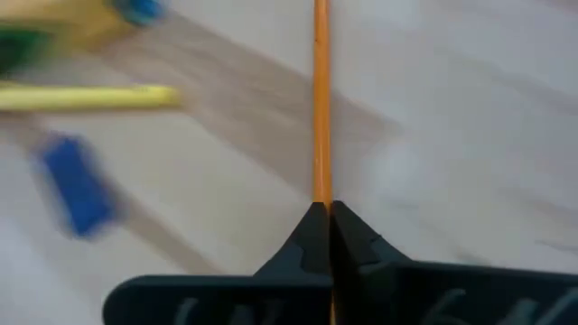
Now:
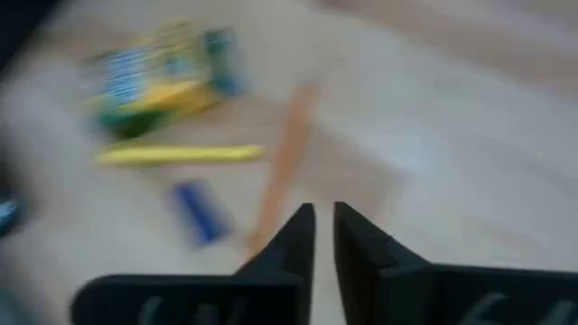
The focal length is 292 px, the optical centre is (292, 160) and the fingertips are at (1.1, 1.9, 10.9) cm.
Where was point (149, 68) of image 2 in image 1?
out of view
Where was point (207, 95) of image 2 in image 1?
[103, 11]
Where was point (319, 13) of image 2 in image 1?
out of view
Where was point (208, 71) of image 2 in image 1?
out of view
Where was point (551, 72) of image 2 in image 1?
out of view
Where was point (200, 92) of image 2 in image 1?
[91, 4]
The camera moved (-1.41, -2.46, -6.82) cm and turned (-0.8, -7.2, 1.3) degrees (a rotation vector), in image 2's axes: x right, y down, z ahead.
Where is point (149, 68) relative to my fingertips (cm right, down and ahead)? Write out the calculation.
In image 1: out of view, so can't triangulate
Depth by eye ≈ 21.7 cm
Right of the camera ≈ -10.7 cm
Down from the camera ≈ -7.0 cm
From the fingertips = (right, down, depth) − fingertips = (-10.7, -7.0, 21.7) − (1.1, 1.9, 10.9) = (-11.8, -8.9, 10.8) cm
Between the fingers? no
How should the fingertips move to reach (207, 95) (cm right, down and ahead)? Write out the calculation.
In image 1: (103, 11)
Lens distortion: small
Corrected for the turn = (103, 11) rotated by (0.8, 7.2, -1.3) degrees = (147, 20)
Shift in y = 20 − 95 = -75 px
Pixels from centre = 20 − 160 = -140 px
Depth = (focal length × move down − pixels from centre × move ahead) / shift = (292 × (-2.46) − (-140) × (-6.82)) / (-75) = (-718.32 − 954.8) / (-75) = -1673.12 / (-75) = 22.3 cm
Right of the camera = (x − centre x) × depth / focal length = (207 − 292) × 22.3 / 292 = -6.5 cm
Down from the camera = (y − centre y) × depth / focal length = (95 − 160) × 22.3 / 292 = -5.0 cm
From the fingertips = (right, down, depth) − fingertips = (-6.5, -5.0, 22.3) − (1.1, 1.9, 10.9) = (-7.6, -6.9, 11.4) cm
Between the fingers? no
